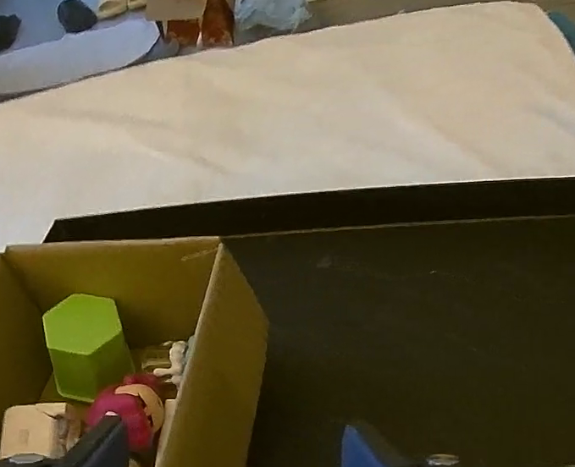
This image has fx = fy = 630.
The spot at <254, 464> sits 35.1 cm from the camera.
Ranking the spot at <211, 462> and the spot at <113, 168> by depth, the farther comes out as the spot at <113, 168>.
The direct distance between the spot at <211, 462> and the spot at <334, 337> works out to 14.2 cm.
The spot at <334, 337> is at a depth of 40.1 cm.
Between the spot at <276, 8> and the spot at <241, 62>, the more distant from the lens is the spot at <276, 8>.
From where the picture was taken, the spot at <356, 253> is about 44.5 cm away.
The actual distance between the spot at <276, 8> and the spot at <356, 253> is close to 117.0 cm.
